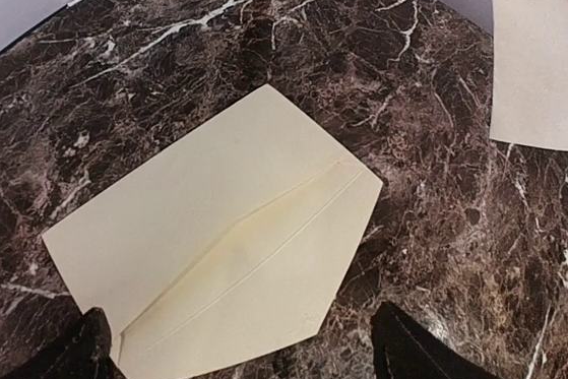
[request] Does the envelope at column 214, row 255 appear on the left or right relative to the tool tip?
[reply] For the envelope at column 214, row 255, it's left.
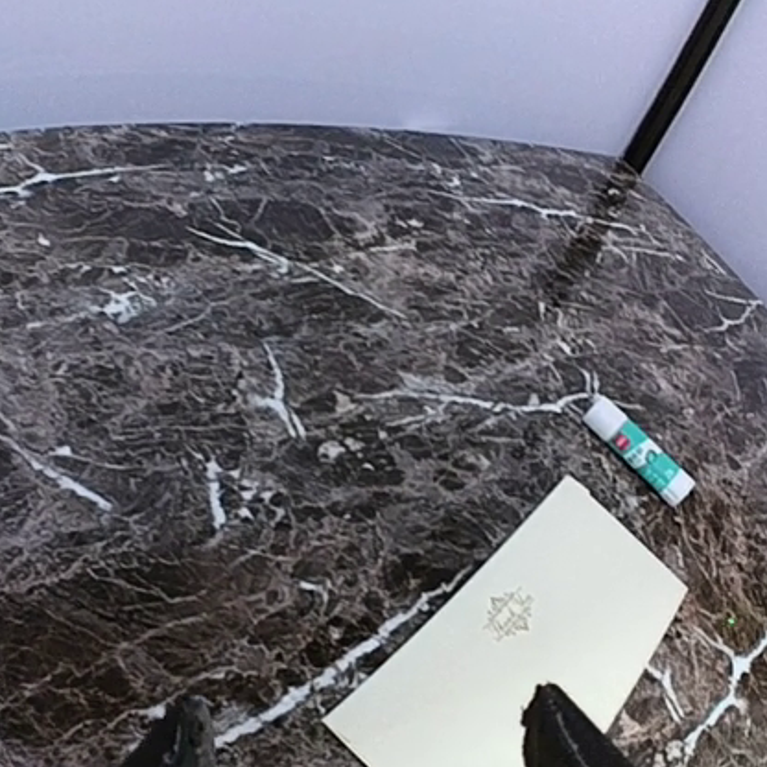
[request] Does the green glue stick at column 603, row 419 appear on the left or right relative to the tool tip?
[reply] For the green glue stick at column 603, row 419, it's right.
